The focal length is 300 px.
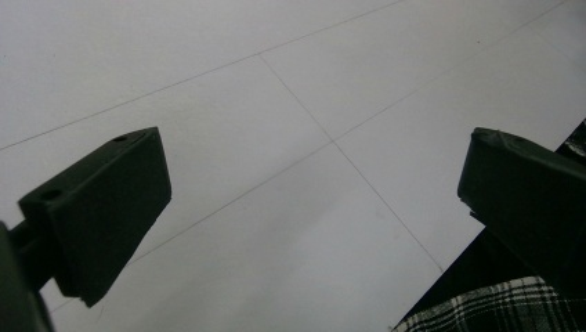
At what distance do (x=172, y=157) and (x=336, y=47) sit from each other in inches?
6.46

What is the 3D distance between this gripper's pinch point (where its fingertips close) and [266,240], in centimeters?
8.1

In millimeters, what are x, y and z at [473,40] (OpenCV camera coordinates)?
(183, -128, 303)

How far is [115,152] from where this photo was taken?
68mm

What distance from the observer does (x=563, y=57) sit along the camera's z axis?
32.3 centimetres

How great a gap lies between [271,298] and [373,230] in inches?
2.93

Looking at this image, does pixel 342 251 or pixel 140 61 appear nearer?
pixel 342 251

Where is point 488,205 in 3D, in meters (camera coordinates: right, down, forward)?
(0.055, 0.011, 0.084)

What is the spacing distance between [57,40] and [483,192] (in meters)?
0.262

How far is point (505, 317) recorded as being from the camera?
174mm

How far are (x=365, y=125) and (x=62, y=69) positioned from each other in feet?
0.684

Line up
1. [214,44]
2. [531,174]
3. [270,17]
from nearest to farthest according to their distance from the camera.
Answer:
[531,174]
[214,44]
[270,17]

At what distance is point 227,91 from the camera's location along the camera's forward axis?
21.2cm

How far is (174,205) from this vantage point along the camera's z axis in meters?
0.169

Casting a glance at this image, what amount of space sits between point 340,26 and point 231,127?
0.486 ft

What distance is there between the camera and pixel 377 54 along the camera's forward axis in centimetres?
26.3

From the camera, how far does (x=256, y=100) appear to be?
0.701 feet

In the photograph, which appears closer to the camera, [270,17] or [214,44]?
[214,44]

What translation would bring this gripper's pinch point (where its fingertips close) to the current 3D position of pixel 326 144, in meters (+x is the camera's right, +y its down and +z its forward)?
(0.019, -0.010, 0.101)

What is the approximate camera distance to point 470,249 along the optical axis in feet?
0.639

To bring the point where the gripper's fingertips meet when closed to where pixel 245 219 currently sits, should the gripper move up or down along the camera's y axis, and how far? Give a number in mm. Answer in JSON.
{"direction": "down", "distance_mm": 35}

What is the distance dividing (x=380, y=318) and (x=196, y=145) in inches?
5.80

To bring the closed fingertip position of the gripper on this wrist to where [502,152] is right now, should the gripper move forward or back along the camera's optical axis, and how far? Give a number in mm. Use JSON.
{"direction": "back", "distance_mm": 30}

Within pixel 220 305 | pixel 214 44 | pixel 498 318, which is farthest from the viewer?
pixel 214 44

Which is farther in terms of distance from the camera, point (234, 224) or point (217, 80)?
point (217, 80)

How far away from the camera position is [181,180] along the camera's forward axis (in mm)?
176

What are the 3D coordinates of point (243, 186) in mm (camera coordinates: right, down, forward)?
(-30, 12, 183)
